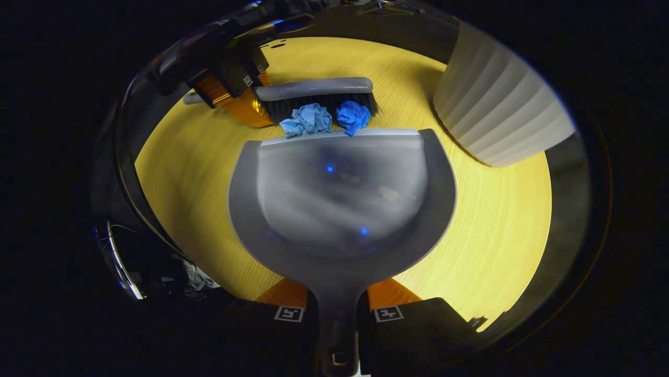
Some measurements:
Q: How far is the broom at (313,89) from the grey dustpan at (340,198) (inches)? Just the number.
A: 5.1
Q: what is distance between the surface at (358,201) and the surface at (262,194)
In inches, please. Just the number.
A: 3.9
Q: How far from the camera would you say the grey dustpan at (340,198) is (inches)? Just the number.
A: 6.4
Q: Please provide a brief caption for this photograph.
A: Sweeping crumpled paper into a dustpan
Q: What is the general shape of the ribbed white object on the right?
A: A tapered cylinder
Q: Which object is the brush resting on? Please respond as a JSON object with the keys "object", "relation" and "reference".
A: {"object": "brush", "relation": "on", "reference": "yellow wooden surface"}
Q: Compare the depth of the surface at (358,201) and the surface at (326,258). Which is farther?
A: surface at (358,201)
